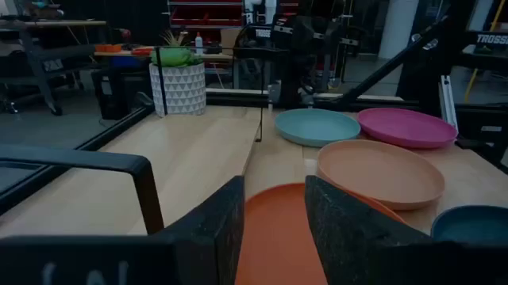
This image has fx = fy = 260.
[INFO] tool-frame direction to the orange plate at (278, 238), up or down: down
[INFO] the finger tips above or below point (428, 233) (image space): above
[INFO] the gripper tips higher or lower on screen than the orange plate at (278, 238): higher
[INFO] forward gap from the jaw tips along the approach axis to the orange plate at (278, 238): 144 millimeters
